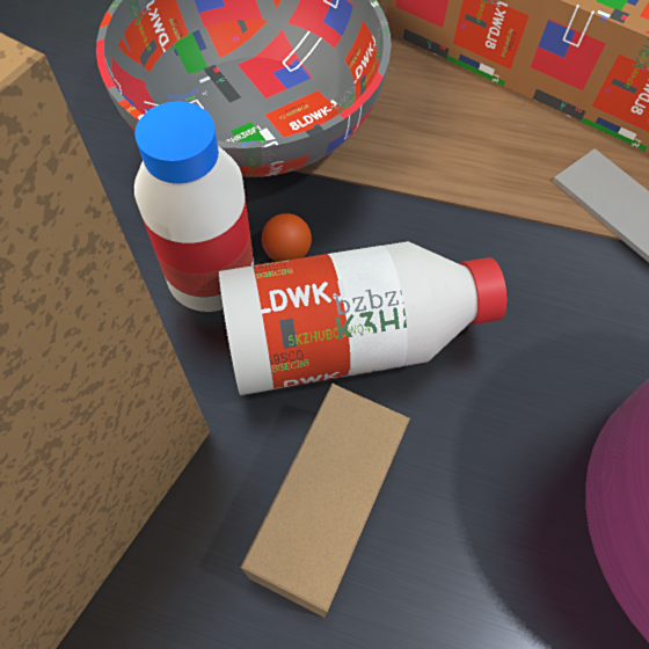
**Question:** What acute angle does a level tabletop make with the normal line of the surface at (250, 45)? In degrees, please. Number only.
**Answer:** 53

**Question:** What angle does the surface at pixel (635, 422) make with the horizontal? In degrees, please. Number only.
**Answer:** 88

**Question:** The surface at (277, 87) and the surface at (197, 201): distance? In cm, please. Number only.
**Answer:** 16.5

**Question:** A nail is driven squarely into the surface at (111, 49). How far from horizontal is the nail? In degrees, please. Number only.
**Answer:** 6

